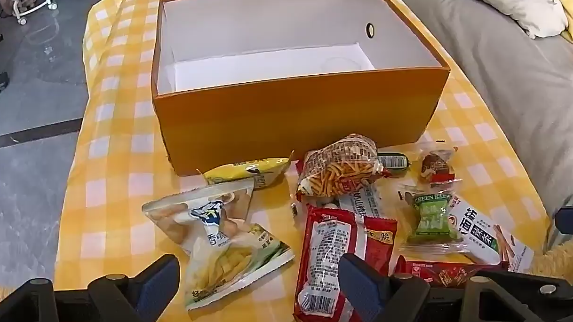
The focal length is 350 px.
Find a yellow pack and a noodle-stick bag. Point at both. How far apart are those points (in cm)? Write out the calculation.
Yellow pack: pixel (252, 171), depth: about 30.7 cm
Noodle-stick bag: pixel (344, 164), depth: about 30.6 cm
Gap in the image plane: about 8.2 cm
Depth gap = 30.7 - 30.6 = 0.1 cm
Straight-line distance = sqrt(gap in the image plane^2 + depth gap^2) = sqrt(8.2^2 + 0.1^2) = 8.2 cm
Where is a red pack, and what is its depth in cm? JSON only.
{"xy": [328, 267], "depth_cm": 27.9}
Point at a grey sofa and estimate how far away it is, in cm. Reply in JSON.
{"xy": [539, 89], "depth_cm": 49.9}
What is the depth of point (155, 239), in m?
0.328
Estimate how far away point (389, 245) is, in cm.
29.8
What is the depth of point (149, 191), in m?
0.358
